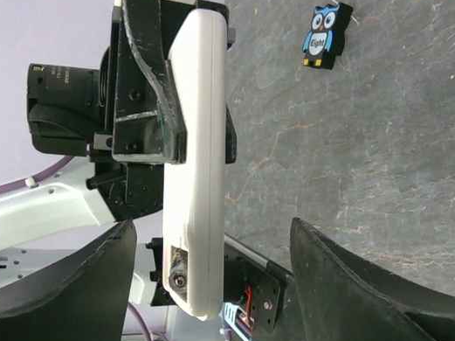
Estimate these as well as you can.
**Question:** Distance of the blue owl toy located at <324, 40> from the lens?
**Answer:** 42.4cm.

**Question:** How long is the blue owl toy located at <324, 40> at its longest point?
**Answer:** 6.9cm.

